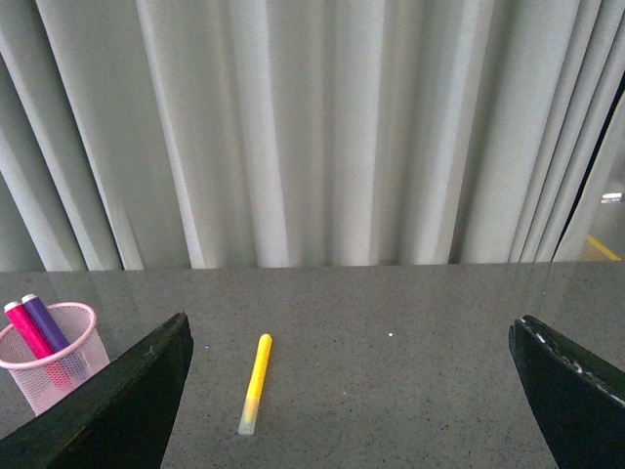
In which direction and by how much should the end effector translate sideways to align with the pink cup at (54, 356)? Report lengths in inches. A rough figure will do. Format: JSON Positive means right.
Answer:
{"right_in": -9}
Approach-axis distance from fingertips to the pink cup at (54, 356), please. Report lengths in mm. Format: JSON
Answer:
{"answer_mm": 167}
